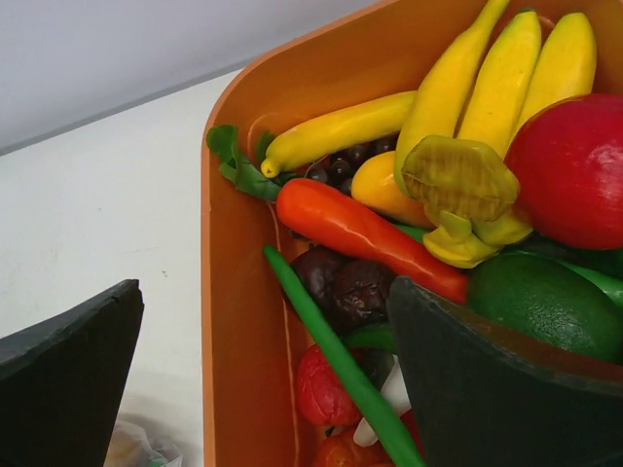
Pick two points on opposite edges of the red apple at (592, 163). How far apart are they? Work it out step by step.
Physical size ≈ 7.7 cm
Endpoints: (592, 94), (592, 248)
Apparent size = 248 - 94 = 154 px
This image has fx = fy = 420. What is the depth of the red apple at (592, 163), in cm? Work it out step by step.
Depth = focal length × physical size / apparent size = 420 × 7.7 / 154 = 21.0 cm
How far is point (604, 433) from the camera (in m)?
0.06
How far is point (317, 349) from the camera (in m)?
0.32
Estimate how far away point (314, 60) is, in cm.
34.2
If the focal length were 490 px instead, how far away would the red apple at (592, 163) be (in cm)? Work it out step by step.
Depth = focal length × physical size / apparent size = 490 × 7.7 / 154 = 24.5 cm
